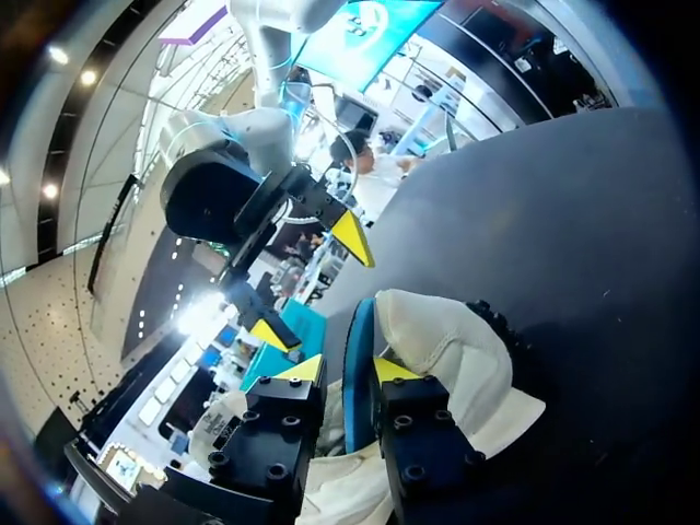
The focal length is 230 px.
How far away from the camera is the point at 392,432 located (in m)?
0.06

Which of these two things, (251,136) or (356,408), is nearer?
(356,408)

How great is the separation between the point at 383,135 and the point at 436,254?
16.086ft

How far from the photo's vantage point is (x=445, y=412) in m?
0.07

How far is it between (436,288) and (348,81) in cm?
129.9

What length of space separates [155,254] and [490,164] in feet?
21.21

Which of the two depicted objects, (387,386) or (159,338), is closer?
(387,386)

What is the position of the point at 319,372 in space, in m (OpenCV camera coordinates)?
(-0.013, 0.047, 0.097)

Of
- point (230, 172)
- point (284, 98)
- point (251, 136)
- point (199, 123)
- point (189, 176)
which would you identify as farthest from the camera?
point (284, 98)

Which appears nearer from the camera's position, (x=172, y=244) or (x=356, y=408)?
(x=356, y=408)

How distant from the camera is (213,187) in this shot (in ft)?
0.47

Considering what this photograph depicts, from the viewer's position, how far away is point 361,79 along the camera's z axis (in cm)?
98.3

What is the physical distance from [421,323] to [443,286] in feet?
0.67

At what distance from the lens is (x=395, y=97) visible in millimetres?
3273

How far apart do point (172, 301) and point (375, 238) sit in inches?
250.90

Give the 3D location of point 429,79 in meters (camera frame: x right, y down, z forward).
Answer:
(1.200, -2.785, 2.413)

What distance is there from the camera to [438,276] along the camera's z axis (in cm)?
30.7

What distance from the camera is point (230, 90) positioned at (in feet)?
11.12

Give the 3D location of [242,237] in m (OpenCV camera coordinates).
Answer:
(-0.095, -0.027, 0.192)

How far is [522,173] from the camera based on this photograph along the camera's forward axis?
22.4cm

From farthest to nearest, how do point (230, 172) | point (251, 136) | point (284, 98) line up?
1. point (284, 98)
2. point (251, 136)
3. point (230, 172)

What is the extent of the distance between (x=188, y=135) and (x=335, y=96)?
589.9cm

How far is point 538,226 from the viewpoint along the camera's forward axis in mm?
169
